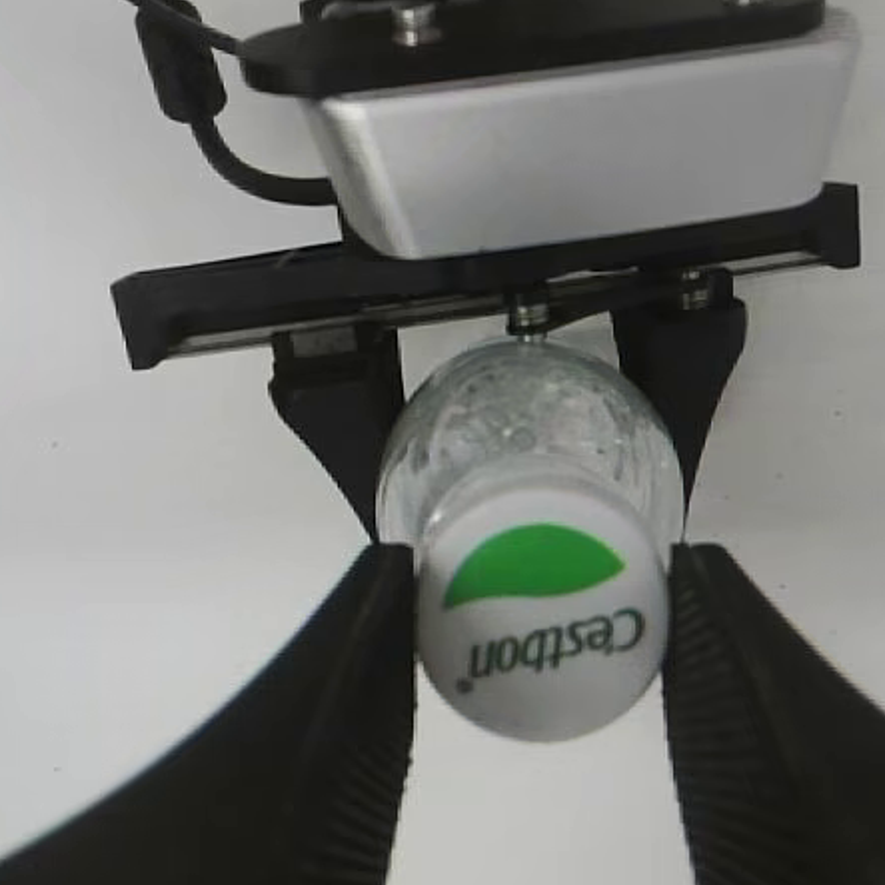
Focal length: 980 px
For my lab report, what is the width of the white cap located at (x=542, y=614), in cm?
3 cm
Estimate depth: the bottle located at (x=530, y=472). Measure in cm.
12 cm
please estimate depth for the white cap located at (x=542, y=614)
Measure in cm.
11 cm
